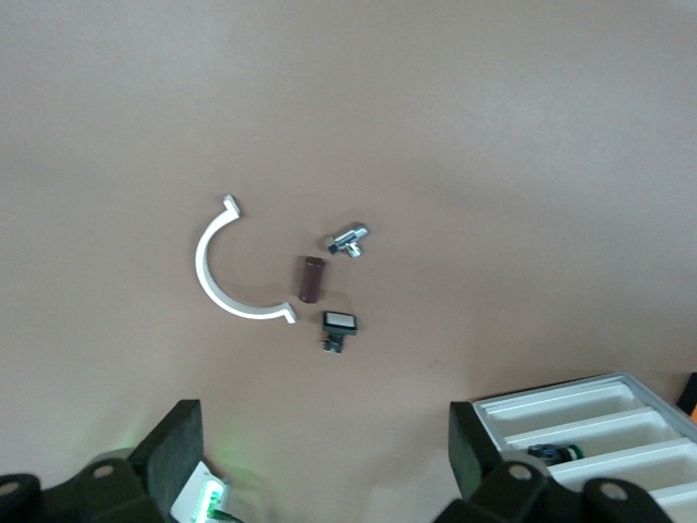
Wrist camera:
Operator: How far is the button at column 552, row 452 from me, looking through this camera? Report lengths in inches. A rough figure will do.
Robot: ~25 in
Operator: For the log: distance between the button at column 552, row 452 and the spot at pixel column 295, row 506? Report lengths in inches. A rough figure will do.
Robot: ~18 in
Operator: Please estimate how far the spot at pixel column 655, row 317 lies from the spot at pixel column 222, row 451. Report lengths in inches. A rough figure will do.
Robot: ~30 in
